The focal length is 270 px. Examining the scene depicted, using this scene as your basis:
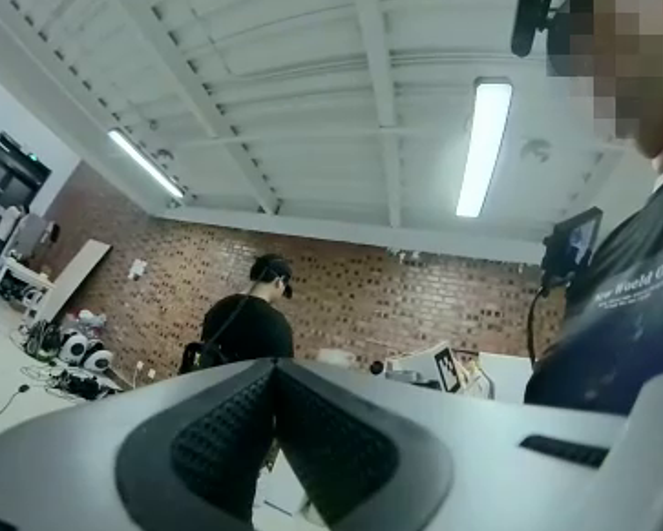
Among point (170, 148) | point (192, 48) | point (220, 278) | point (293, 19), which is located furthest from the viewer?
point (220, 278)

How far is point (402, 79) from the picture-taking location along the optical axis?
1.60 m

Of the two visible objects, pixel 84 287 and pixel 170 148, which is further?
pixel 84 287

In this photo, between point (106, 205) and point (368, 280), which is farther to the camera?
point (106, 205)

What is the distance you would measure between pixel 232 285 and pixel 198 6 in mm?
2768

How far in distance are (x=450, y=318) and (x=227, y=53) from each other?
2855 millimetres

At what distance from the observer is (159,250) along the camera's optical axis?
11.730ft

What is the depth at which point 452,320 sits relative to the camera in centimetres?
250.0

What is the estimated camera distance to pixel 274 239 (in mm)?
3254

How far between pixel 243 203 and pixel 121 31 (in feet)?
8.47

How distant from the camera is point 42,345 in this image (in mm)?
2020

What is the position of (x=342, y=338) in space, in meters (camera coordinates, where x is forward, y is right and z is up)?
(2.637, 0.112, -0.686)

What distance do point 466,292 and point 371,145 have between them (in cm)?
158.5

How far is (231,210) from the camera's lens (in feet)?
11.80

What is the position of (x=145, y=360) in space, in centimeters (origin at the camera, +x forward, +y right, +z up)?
(290.4, -222.7, -127.2)

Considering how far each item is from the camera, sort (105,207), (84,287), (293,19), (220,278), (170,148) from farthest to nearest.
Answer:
(105,207) → (84,287) → (220,278) → (170,148) → (293,19)

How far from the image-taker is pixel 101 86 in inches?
73.55

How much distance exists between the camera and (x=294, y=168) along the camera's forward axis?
274.5cm

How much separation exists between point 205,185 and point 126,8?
8.341 feet

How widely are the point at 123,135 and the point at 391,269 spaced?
303.7 centimetres

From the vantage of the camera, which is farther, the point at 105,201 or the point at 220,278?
the point at 105,201

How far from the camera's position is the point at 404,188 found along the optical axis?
265.9cm

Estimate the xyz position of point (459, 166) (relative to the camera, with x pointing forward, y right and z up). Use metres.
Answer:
(2.228, 1.108, 0.795)
